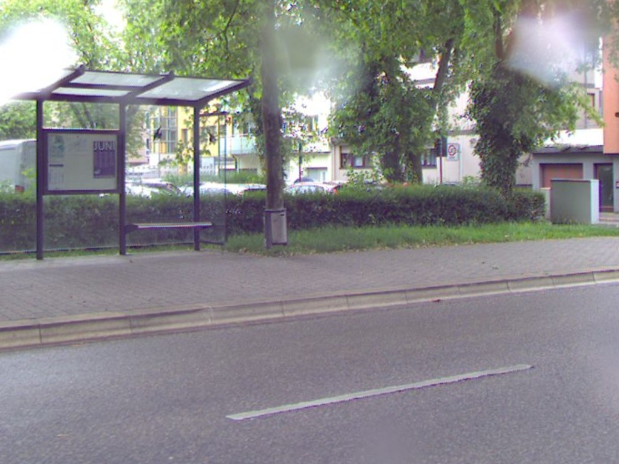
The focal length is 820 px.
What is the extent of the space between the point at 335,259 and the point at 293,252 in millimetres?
793

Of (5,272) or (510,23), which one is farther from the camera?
(510,23)

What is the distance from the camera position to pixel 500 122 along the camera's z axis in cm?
2290

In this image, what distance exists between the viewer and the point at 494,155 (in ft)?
75.8

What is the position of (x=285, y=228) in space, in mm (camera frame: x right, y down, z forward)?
(-486, -70, 15697)

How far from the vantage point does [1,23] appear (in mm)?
38216

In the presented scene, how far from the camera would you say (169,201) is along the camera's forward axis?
1640 centimetres

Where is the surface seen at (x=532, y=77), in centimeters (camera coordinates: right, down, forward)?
(551, -379, 2183)

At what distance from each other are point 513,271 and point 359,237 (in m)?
3.44

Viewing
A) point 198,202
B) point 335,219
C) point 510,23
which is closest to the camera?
point 198,202

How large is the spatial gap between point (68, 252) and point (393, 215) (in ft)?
31.0

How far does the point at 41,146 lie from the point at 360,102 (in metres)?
16.3

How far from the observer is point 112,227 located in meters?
15.7

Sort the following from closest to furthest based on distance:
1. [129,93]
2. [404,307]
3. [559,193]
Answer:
[404,307] → [129,93] → [559,193]

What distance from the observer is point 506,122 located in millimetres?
22871

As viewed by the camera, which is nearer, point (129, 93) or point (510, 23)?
point (129, 93)

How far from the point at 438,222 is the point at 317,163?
35740 mm

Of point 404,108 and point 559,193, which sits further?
point 404,108

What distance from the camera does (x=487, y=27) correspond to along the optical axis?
854 inches

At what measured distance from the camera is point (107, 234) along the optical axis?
15.4m

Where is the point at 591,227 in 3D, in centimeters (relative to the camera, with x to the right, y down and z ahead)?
(615, -15, 1986)

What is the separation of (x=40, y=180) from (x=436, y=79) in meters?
19.7

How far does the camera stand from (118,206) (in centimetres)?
1561
